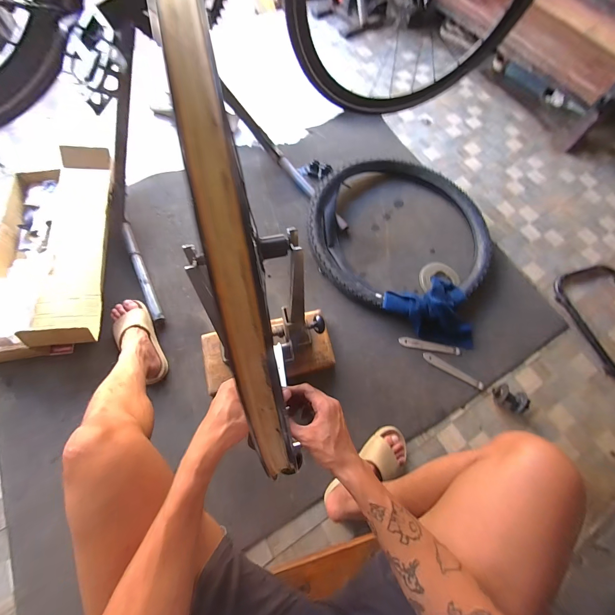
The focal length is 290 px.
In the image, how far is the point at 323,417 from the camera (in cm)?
43.2

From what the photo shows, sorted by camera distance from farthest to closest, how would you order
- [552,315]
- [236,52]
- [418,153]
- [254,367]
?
[236,52] > [418,153] > [552,315] > [254,367]

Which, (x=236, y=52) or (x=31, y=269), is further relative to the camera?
(x=236, y=52)

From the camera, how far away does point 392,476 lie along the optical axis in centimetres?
74.4

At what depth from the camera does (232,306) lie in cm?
15.5

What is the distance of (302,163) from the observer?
125.8cm

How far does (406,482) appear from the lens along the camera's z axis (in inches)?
22.19

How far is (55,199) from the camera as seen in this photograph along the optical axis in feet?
3.478

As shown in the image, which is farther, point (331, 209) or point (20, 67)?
point (331, 209)

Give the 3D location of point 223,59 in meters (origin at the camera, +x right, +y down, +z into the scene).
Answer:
(-0.460, -1.362, 1.593)

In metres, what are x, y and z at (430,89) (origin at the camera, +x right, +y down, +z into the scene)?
(0.428, -0.758, 1.009)

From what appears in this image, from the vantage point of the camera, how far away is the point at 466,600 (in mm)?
340

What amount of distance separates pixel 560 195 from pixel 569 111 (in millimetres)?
580

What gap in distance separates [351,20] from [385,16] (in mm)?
202

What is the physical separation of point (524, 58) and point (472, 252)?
1090mm

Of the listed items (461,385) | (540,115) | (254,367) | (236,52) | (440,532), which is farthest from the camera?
(236,52)

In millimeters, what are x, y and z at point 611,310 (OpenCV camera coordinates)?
(1173, 12, 1118)

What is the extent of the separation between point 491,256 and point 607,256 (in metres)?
0.551

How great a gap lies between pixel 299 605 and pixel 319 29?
235.7cm

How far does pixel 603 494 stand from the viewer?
0.817m

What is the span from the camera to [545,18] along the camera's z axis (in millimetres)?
1312

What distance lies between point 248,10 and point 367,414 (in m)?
2.721
